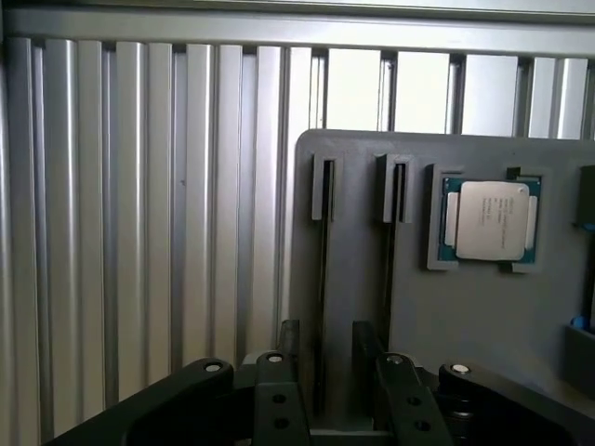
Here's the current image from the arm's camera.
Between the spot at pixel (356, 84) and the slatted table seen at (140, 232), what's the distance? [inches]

Somewhere around 6.0 in.

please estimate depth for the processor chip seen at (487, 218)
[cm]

Depth: 19.4 cm.

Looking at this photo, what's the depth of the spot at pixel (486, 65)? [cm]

20.9 cm or so.

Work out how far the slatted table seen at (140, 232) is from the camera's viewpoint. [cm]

21.5 cm or so.

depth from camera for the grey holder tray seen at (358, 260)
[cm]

It's about 20.9 cm away.

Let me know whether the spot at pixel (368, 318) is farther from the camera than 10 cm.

Yes.

